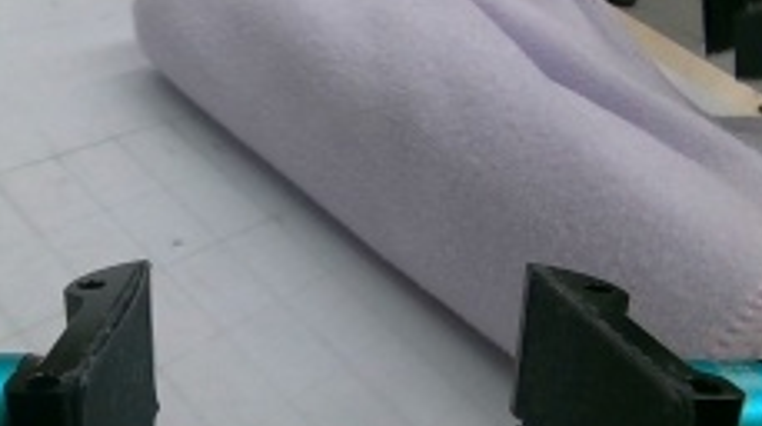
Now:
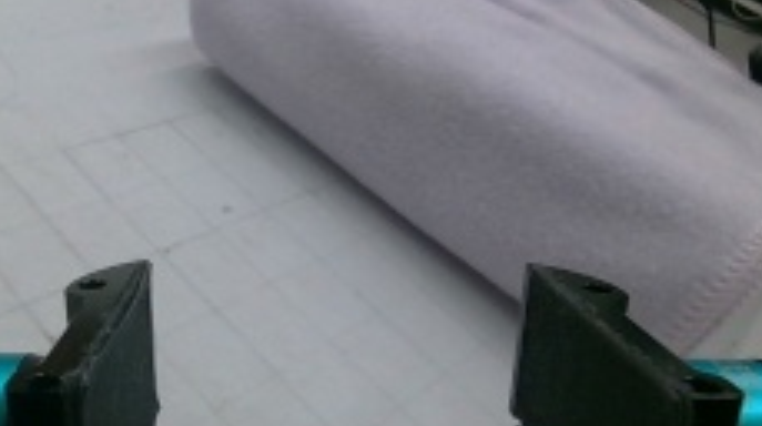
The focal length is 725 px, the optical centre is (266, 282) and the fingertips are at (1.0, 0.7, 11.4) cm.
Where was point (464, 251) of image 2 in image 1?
[441, 290]
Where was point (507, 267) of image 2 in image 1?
[490, 308]
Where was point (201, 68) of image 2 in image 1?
[154, 74]
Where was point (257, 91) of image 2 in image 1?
[210, 107]
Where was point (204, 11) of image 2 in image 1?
[148, 20]
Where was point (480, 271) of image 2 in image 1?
[460, 313]
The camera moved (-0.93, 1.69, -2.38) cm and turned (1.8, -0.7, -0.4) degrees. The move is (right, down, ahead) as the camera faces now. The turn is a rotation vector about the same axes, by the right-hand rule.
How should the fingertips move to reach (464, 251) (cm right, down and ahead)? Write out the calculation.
Same point in image 1: (441, 290)
Lens distortion: small
Without the rotation = (441, 290) rotated by (-1.8, 0.7, 0.4) degrees = (450, 314)
Disparity in y = 314 - 251 = 63 px
Pixels from centre = 314 - 282 = 32 px
Depth = (focal length · move down - pixels from centre · move ahead) / disparity = (725 · 1.69 - 32 · (-2.38)) / 63 = (1225.25 - (-76.16)) / 63 = 1301.41 / 63 = 20.7 cm
Right of the camera = (x - centre x) · depth / focal length = (464 - 266) · 20.7 / 725 = 5.7 cm
Down from the camera = (y - centre y) · depth / focal length = (251 - 282) · 20.7 / 725 = -0.9 cm
From the fingertips = (right, down, depth) - fingertips = (5.7, -0.9, 20.7) - (1.0, 0.7, 11.4) = (4.7, -1.6, 9.3) cm
Between the fingers? no
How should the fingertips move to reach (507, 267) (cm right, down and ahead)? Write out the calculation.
Same point in image 1: (490, 308)
Lens distortion: small
Without the rotation = (490, 308) rotated by (-1.8, 0.7, 0.4) degrees = (500, 333)
Disparity in y = 333 - 267 = 66 px
Pixels from centre = 333 - 282 = 51 px
Depth = (focal length · move down - pixels from centre · move ahead) / disparity = (725 · 1.69 - 51 · (-2.38)) / 66 = (1225.25 - (-121.38)) / 66 = 1346.63 / 66 = 20.4 cm
Right of the camera = (x - centre x) · depth / focal length = (507 - 266) · 20.4 / 725 = 6.8 cm
Down from the camera = (y - centre y) · depth / focal length = (267 - 282) · 20.4 / 725 = -0.4 cm
From the fingertips = (right, down, depth) - fingertips = (6.8, -0.4, 20.4) - (1.0, 0.7, 11.4) = (5.8, -1.1, 9.0) cm
Between the fingers? no
